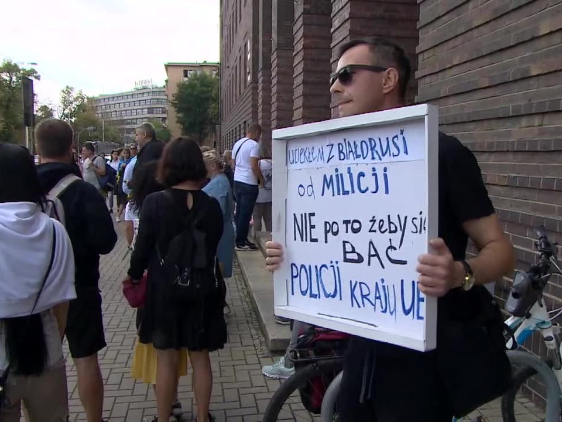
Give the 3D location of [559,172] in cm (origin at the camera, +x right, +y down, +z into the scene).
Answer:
(160, -22, 313)

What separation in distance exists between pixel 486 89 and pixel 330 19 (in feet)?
14.9

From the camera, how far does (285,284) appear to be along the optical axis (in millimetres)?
1911

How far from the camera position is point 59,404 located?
2335 millimetres

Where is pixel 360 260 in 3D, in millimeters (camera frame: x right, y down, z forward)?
(250, 155, 1680)

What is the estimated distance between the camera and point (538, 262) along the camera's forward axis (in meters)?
2.53

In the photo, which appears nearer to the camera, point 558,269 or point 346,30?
point 558,269

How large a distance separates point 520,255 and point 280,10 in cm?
787

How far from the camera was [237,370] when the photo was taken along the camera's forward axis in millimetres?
4347

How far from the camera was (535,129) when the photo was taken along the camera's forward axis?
130 inches

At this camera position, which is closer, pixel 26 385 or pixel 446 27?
pixel 26 385

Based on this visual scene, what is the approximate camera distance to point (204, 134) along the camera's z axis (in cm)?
6648

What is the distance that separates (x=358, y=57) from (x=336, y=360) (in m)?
1.55

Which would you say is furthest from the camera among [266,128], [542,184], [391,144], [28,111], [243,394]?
[266,128]

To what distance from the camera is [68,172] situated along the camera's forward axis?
297 centimetres

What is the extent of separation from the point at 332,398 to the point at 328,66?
6.06 metres

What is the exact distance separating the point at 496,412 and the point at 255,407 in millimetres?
1537

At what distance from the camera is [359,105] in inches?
68.3

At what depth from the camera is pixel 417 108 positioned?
144 cm

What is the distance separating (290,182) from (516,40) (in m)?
2.29

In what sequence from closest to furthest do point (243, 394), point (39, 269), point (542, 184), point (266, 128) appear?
1. point (39, 269)
2. point (542, 184)
3. point (243, 394)
4. point (266, 128)

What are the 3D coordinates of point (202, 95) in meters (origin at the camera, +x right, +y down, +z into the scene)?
(-9.47, -13.99, 63.93)

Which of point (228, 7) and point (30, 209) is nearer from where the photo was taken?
point (30, 209)
